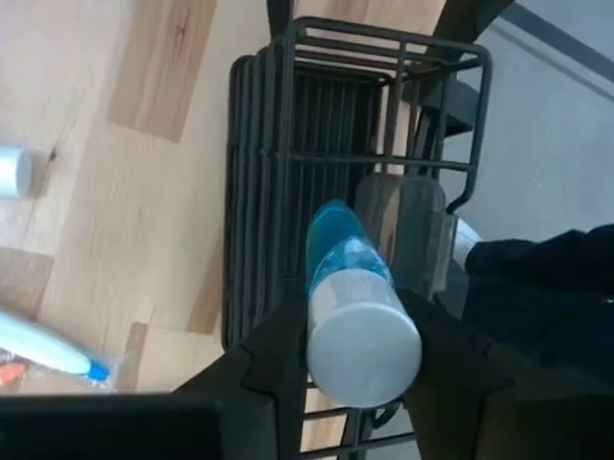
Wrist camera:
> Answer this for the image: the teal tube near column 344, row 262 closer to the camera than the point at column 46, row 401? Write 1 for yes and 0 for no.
0
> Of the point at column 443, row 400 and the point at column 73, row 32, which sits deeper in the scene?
The point at column 73, row 32
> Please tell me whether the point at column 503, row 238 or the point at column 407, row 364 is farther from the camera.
The point at column 503, row 238
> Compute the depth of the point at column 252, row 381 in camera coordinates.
61 millimeters
